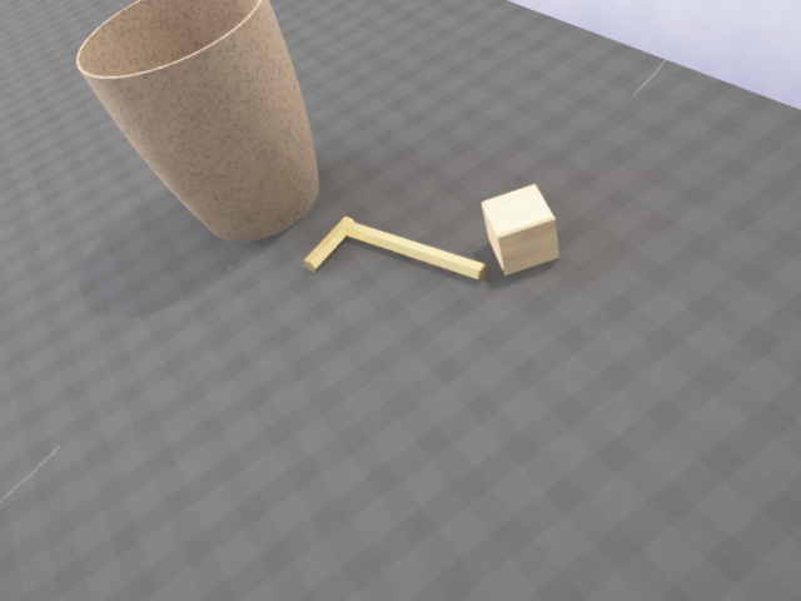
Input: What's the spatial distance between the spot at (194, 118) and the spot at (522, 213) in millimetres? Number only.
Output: 141
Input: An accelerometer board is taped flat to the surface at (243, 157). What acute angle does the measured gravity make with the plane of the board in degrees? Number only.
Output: 6
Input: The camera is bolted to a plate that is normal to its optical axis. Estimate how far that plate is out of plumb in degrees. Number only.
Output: 46
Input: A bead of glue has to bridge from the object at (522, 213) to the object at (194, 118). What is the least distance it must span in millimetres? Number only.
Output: 96
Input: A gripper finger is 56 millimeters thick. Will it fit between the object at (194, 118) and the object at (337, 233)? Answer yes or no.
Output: No.
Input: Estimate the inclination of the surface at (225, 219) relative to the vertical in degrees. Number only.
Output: 11
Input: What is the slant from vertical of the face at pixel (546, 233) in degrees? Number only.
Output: 0
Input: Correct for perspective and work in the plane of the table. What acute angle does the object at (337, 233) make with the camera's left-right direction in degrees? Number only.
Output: 36
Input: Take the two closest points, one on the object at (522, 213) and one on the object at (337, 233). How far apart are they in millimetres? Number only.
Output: 6
